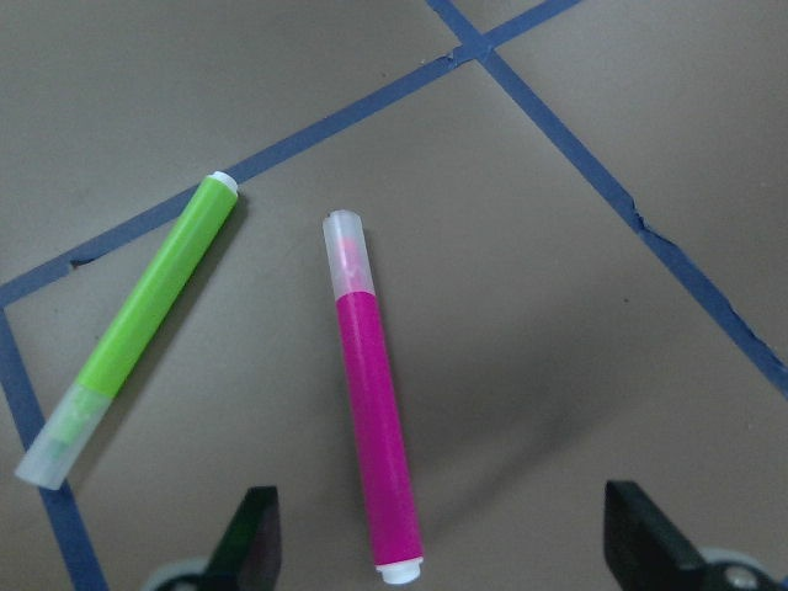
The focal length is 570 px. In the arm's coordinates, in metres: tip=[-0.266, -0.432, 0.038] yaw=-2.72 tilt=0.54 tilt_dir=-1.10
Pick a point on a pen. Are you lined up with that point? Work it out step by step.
Pen: at (376, 456)
Spot straight below the gripper: (435, 511)
Gap right in the image ≈ -0.020 m
Gap up in the image ≈ 0.018 m
Image right, in the arm's axes = (cos(yaw), sin(yaw)) = (cos(-2.72), sin(-2.72)) = (-0.912, -0.409)
Image up, in the arm's axes = (-sin(yaw), cos(yaw)) = (0.409, -0.912)
Move = gap right × image right + gap up × image up = -0.020 × (-0.912, -0.409) + 0.018 × (0.409, -0.912) = (0.026, -0.008) m
New position = tip + move = (-0.266, -0.432) + (0.026, -0.008) = (-0.240, -0.440) m
Distance to move = √(0.026² + (-0.008)²) = 0.027 m
Lined up (within 0.02 m)? 0.027 ≥ 0.02, so no
